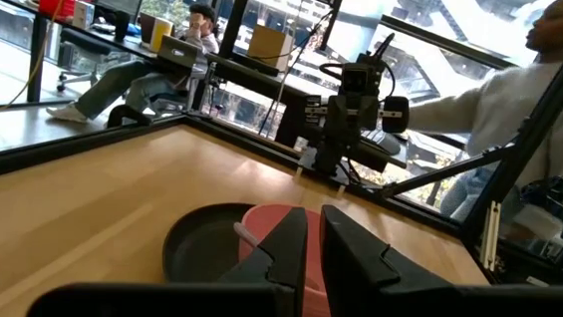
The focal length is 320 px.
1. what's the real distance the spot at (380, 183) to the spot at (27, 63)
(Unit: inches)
155.8 in
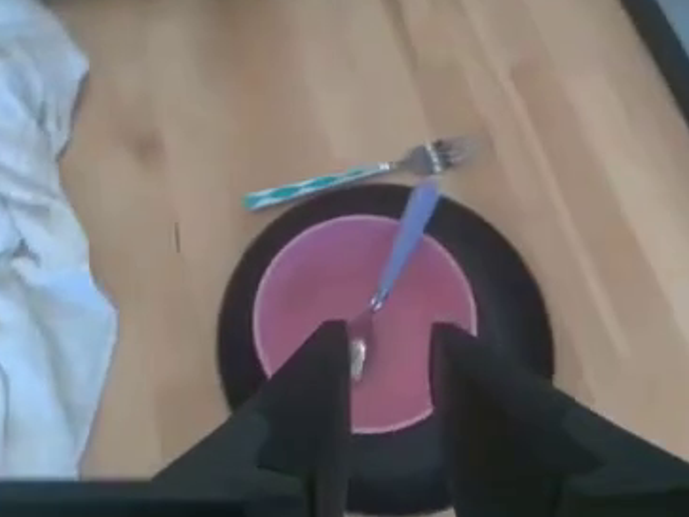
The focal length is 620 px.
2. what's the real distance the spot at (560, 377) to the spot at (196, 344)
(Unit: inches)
11.4 in
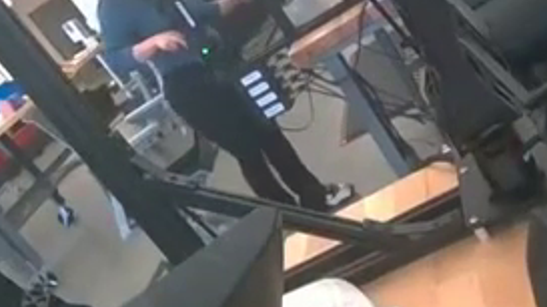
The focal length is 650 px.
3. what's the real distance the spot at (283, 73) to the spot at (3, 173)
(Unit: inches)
137.8 in
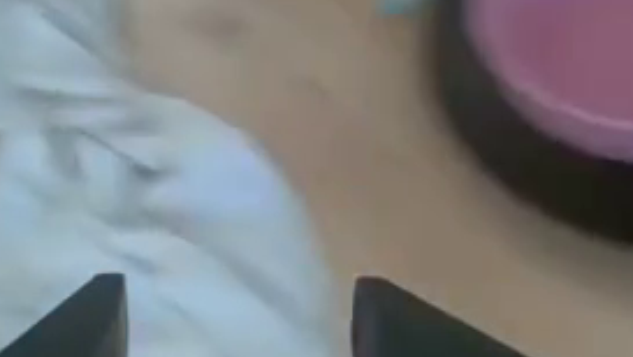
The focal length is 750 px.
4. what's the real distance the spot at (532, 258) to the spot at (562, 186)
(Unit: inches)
1.7 in
